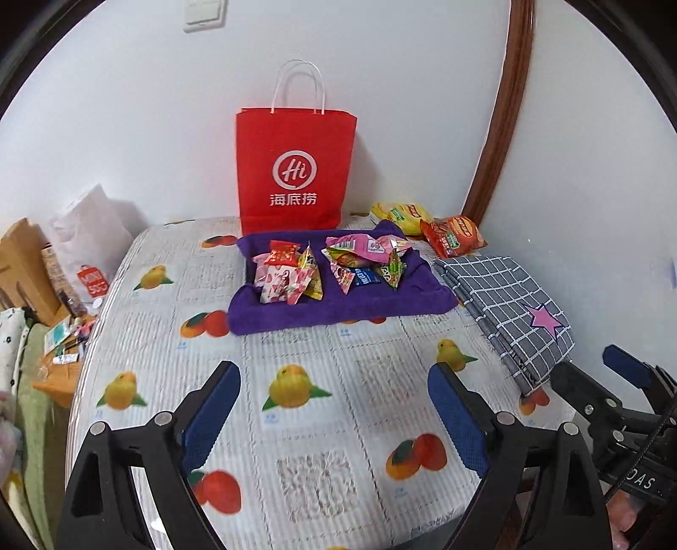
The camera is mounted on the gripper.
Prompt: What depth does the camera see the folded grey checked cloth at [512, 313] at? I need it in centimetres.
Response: approx. 43.2 cm

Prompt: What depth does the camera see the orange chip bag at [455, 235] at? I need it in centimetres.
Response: approx. 58.5 cm

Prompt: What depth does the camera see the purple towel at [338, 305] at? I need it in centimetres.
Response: approx. 38.5 cm

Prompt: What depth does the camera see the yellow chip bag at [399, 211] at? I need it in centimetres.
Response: approx. 61.9 cm

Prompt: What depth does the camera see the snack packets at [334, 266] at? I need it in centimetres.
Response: approx. 47.4 cm

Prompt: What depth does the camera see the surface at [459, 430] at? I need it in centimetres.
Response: approx. 7.8 cm

